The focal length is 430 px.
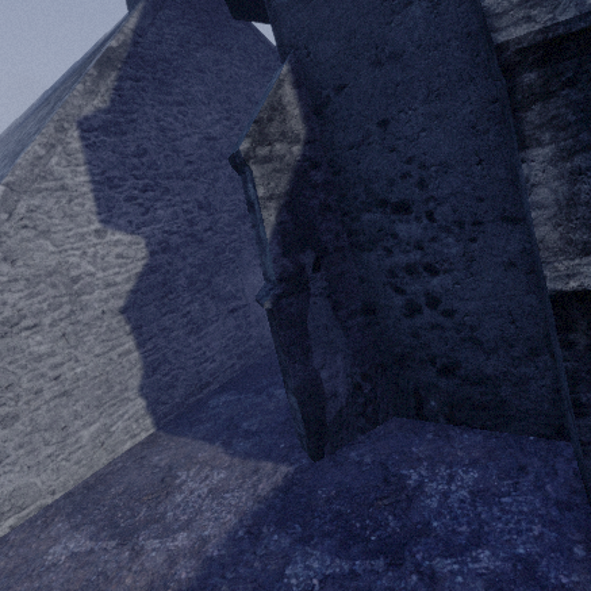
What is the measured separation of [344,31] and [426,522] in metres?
5.31

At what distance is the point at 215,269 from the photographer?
9.54 m

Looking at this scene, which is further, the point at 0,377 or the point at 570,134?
the point at 0,377

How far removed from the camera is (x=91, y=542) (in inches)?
230

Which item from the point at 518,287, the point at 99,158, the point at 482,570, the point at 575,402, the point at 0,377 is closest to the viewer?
the point at 575,402

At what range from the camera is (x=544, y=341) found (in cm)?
449

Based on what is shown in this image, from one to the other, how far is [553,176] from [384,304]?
115 inches

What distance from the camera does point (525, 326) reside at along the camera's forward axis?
180 inches

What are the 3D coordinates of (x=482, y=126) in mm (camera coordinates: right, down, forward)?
(1902, -1723, 4094)

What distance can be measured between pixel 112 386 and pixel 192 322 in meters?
1.87

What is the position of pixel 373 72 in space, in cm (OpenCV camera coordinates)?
(90, -254, 463)

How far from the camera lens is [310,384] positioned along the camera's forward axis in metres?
5.74

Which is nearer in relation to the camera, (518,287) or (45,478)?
(518,287)

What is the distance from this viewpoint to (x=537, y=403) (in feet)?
15.7

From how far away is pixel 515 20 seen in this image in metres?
2.90

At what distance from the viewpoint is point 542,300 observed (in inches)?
171

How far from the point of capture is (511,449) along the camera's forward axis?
16.1 ft

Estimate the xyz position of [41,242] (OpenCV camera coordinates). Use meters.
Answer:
(-3.88, -0.86, 7.02)

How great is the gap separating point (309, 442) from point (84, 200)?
539 centimetres

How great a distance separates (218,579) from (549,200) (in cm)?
464

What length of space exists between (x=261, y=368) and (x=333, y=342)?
4184 mm

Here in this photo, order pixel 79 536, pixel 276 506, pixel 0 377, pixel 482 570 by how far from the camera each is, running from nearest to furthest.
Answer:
pixel 482 570 → pixel 276 506 → pixel 79 536 → pixel 0 377

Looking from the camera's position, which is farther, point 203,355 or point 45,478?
point 203,355
